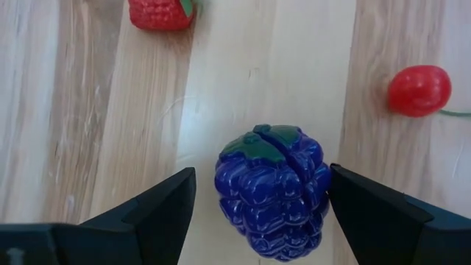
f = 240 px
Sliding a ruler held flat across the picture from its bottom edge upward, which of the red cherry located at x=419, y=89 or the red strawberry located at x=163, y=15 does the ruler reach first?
The red cherry
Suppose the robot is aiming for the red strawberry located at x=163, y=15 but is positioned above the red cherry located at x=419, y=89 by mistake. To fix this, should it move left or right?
Left
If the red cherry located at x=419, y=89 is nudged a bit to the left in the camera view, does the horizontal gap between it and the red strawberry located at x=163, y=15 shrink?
Yes
